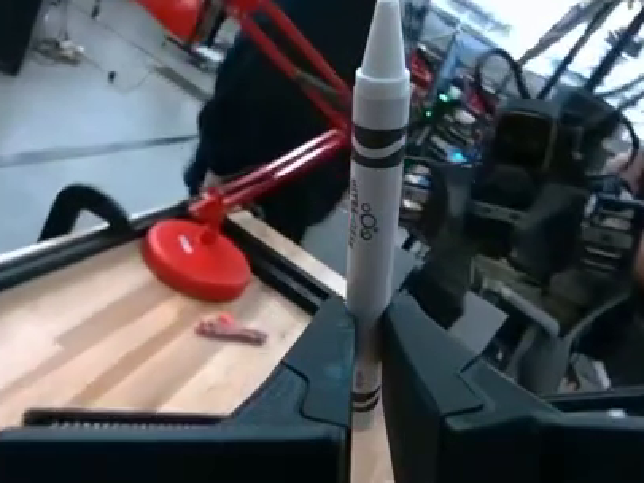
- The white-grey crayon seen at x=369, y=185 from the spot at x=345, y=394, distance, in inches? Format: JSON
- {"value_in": 1.4}
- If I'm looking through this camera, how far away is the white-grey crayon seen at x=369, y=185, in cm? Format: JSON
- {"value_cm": 8.6}
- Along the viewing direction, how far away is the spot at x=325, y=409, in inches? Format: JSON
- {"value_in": 2.4}
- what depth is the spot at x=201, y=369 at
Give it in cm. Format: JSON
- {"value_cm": 53.2}
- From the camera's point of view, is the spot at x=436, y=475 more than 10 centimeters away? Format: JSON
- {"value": false}
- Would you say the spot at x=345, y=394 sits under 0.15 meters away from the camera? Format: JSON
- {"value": true}
